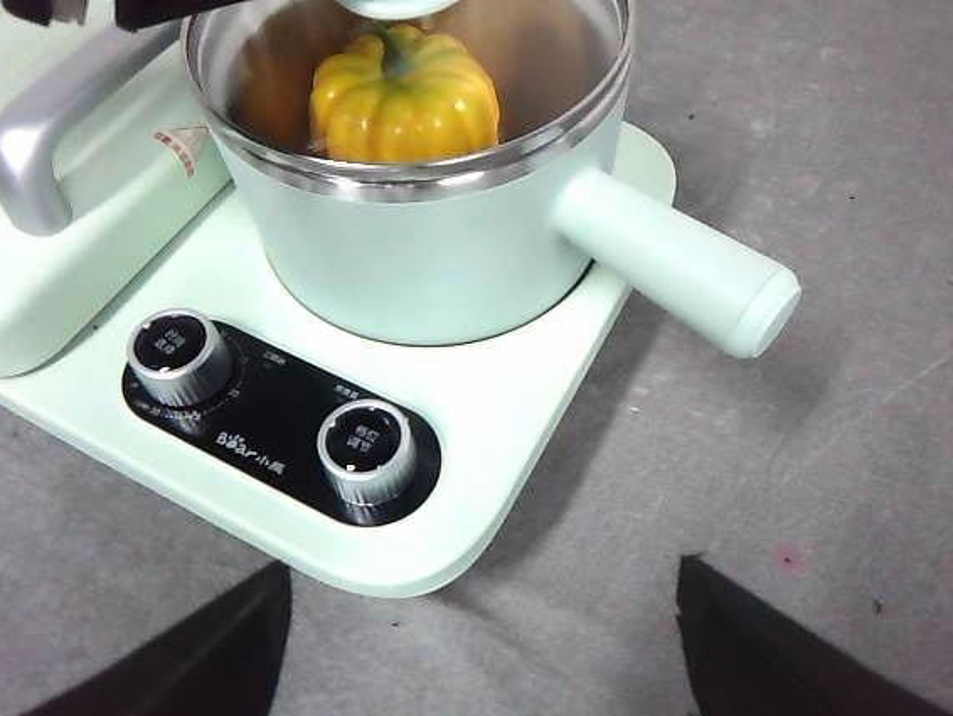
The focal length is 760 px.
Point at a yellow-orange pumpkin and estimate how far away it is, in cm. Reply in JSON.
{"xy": [404, 93], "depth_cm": 30.8}
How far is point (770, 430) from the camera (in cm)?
34.7
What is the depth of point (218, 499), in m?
0.273
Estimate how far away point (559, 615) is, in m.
0.305
